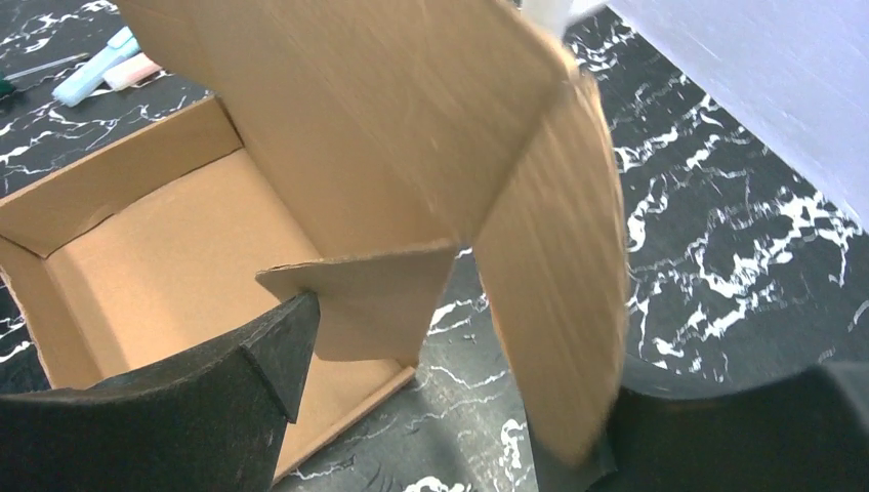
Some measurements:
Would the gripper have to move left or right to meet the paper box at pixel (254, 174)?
Left.
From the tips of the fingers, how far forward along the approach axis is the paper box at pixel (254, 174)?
229 mm in the pointing direction.
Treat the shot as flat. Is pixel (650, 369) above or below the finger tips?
Pixel (650, 369) appears below the finger tips in the shot.
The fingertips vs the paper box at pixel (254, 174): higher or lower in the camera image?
The fingertips are lower in the camera image.
